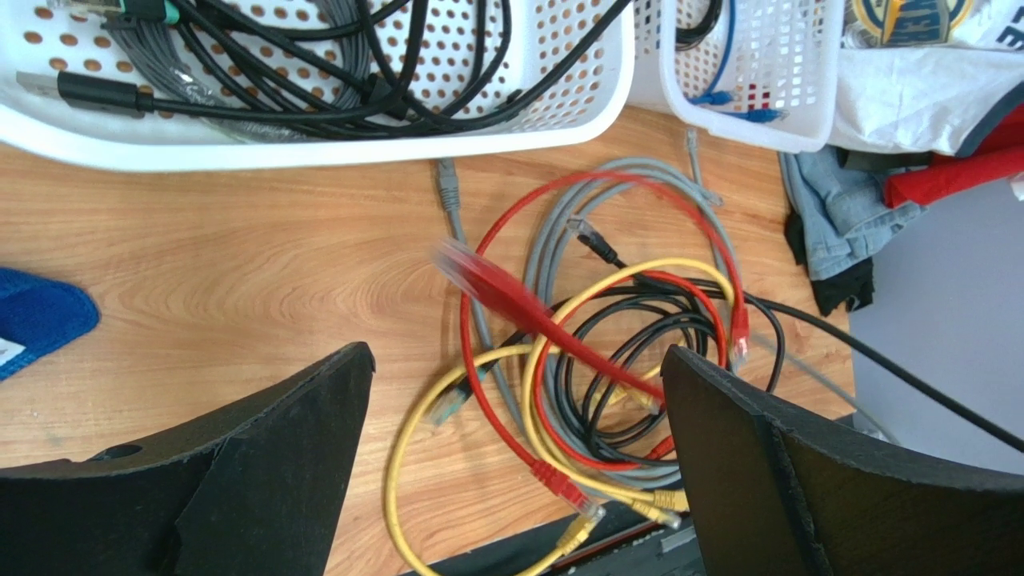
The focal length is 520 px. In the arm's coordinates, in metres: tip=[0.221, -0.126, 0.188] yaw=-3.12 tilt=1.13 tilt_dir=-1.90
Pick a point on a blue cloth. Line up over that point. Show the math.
Blue cloth: pixel (48, 310)
Spot straight below the gripper: (326, 361)
Error right in the image ~ -0.122 m
Error up in the image ~ 0.020 m
Image right, in the arm's axes = (cos(yaw), sin(yaw)) = (cos(-3.12), sin(-3.12)) = (-1.000, -0.022)
Image up, in the arm's axes = (-sin(yaw), cos(yaw)) = (0.022, -1.000)
Move = error right * image right + error up * image up = -0.122 * (-1.000, -0.022) + 0.020 * (0.022, -1.000) = (0.122, -0.017) m
Target = tip + move = (0.221, -0.126) + (0.122, -0.017) = (0.343, -0.143) m
Distance to move = sqrt(0.122**2 + (-0.017)**2) = 0.123 m
Lined up to begin with (within 0.02 m)? 0.123 >= 0.02, so no
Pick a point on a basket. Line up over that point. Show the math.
Basket: pixel (54, 41)
Spot straight below the gripper: (326, 361)
Error right in the image ~ -0.130 m
Error up in the image ~ 0.138 m
Image right, in the arm's axes = (cos(yaw), sin(yaw)) = (cos(-3.12), sin(-3.12)) = (-1.000, -0.022)
Image up, in the arm's axes = (-sin(yaw), cos(yaw)) = (0.022, -1.000)
Move = error right * image right + error up * image up = -0.130 * (-1.000, -0.022) + 0.138 * (0.022, -1.000) = (0.133, -0.135) m
Target = tip + move = (0.221, -0.126) + (0.133, -0.135) = (0.354, -0.261) m
Distance to move = sqrt(0.133**2 + (-0.135)**2) = 0.190 m
Lined up to begin with (within 0.02 m)? 0.190 >= 0.02, so no
